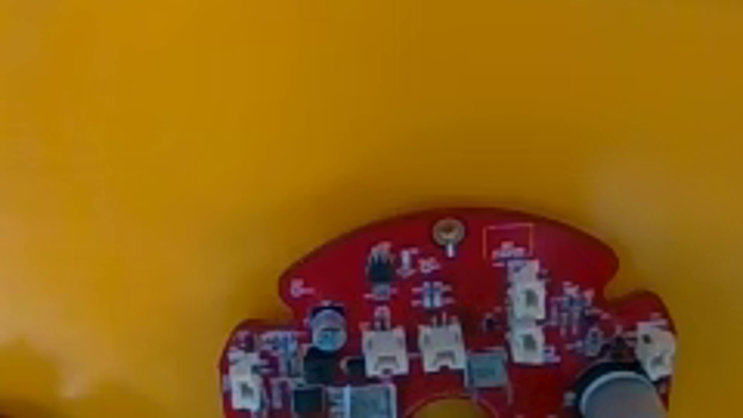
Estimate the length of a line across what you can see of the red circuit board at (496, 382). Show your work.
Actual span ≈ 9.2 cm
Endpoints: (221, 382), (670, 382)
Apparent span = 670 − 221 = 449 px
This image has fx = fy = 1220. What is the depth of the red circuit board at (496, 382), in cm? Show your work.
Distance = focal length × actual span / apparent span = 1220 × 9.2 / 449 = 25.0 cm
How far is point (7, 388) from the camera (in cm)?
25.6
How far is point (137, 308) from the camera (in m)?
0.251
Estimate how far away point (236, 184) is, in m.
0.244
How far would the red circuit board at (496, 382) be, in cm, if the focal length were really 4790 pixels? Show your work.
Distance = focal length × actual span / apparent span = 4790 × 9.2 / 449 = 98.1 cm
